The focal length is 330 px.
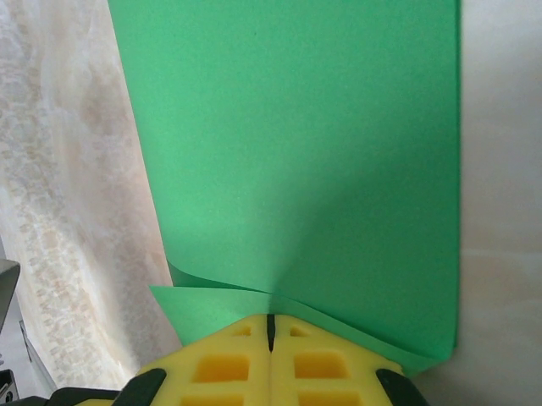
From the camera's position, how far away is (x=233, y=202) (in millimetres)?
96

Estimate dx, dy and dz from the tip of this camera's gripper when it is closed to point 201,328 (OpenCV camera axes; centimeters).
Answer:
(-2.6, 0.9, 2.8)

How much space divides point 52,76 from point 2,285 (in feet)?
0.38

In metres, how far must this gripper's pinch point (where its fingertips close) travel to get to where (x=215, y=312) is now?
0.03

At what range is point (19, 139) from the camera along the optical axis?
257 mm

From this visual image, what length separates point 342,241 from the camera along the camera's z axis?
7.4 centimetres

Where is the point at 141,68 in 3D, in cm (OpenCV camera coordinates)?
(-4.3, -4.6, 11.1)

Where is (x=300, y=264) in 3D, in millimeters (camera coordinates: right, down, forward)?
(7, 15, 84)

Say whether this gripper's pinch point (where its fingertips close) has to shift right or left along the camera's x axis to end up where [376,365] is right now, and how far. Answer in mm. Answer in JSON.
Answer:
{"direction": "right", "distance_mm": 20}

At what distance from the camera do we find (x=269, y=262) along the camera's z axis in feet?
0.30

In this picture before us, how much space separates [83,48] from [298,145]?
122mm

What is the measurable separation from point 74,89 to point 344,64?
14.7 cm

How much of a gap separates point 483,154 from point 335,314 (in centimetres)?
4.8

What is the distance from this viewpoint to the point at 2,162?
33.2cm

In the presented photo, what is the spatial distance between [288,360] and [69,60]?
166 millimetres

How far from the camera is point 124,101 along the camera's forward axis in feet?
0.42

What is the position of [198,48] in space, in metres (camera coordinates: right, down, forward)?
(-0.020, -0.043, 0.089)

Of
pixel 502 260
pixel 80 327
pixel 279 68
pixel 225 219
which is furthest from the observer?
pixel 80 327

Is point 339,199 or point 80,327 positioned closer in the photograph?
point 339,199

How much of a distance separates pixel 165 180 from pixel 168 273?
0.04m

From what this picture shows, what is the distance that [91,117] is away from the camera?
152mm

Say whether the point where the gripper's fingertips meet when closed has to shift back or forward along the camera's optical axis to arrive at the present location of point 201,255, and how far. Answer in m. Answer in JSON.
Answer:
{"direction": "forward", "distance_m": 0.020}

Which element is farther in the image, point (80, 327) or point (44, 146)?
point (80, 327)

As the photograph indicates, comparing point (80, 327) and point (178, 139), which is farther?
point (80, 327)

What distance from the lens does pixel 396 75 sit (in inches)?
2.27

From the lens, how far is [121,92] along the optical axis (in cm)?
12.7

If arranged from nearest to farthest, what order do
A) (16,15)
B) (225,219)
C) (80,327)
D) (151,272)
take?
(225,219) < (151,272) < (16,15) < (80,327)
